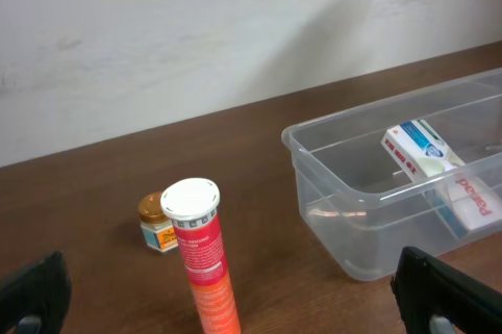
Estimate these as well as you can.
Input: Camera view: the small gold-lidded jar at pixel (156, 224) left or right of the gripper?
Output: left
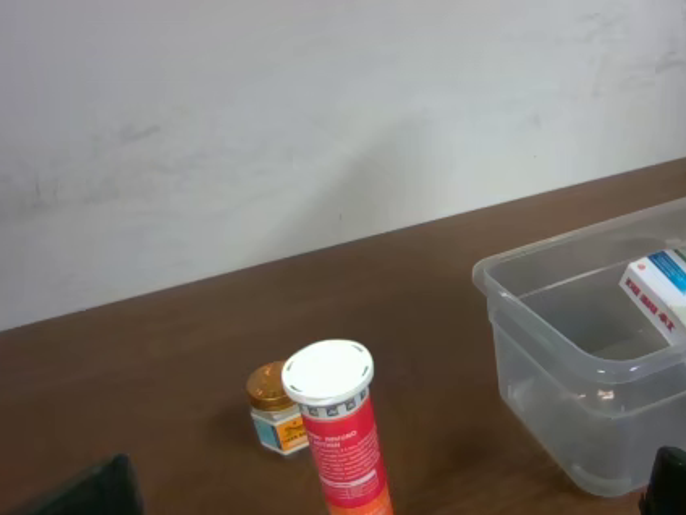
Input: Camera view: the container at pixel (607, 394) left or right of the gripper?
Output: right
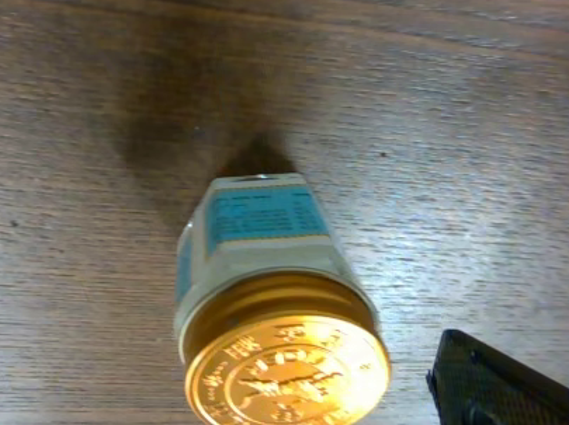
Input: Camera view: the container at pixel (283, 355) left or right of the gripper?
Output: right
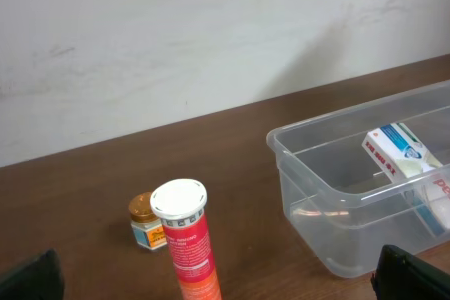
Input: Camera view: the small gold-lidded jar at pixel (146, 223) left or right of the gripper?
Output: left
